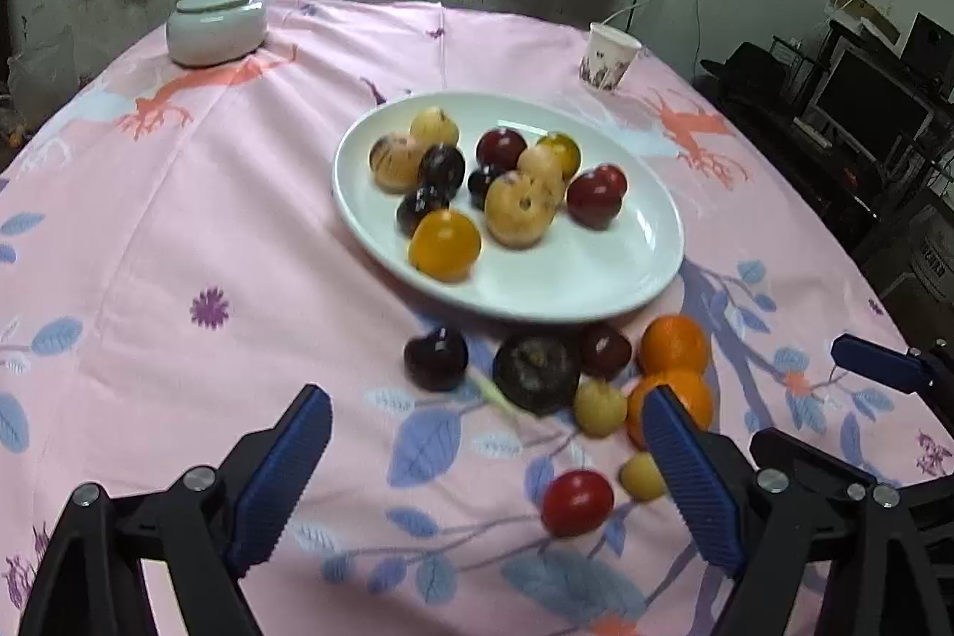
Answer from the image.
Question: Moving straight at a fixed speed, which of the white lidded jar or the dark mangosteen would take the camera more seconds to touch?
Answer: the white lidded jar

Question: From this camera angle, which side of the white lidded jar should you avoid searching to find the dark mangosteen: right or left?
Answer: left

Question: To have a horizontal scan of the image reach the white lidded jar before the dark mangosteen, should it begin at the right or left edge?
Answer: left

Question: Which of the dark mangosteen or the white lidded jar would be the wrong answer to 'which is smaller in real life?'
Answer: the white lidded jar

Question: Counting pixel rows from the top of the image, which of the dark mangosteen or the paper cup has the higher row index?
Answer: the dark mangosteen

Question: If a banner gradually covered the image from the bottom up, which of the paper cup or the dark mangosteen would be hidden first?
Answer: the dark mangosteen

